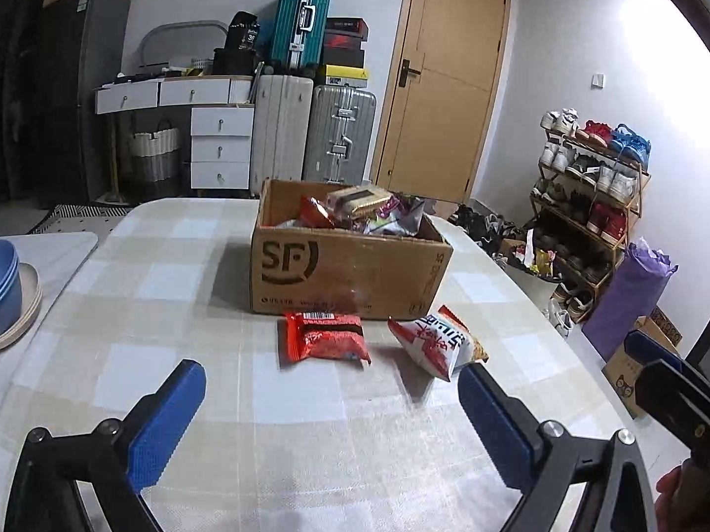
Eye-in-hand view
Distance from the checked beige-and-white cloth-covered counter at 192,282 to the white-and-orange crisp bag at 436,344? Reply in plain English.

Around 28.9 centimeters, point to point.

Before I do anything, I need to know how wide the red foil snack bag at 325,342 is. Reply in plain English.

Approximately 4.9 centimeters.

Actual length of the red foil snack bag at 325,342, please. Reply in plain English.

It comes to about 8.5 centimeters.

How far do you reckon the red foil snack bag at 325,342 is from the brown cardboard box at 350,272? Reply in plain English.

It comes to 7.5 centimeters.

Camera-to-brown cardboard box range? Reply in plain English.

Its depth is about 30.6 centimeters.

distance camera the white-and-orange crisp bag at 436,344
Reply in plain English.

About 26.8 centimeters.

